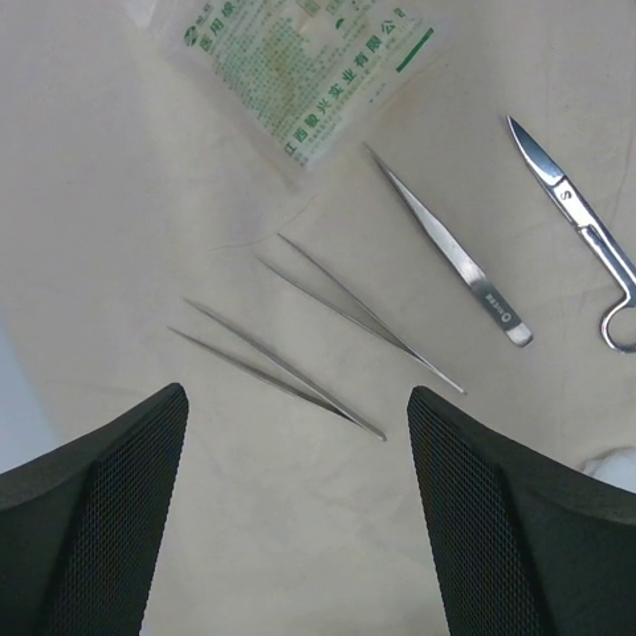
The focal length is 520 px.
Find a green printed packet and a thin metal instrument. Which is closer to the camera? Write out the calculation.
Green printed packet: at (310, 66), depth: about 21.4 cm
Thin metal instrument: at (486, 294), depth: about 26.1 cm
Comparison: 21.4 < 26.1
Closer to the camera: green printed packet
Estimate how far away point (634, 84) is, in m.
0.23
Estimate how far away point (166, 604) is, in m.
0.33
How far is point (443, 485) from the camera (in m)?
0.11
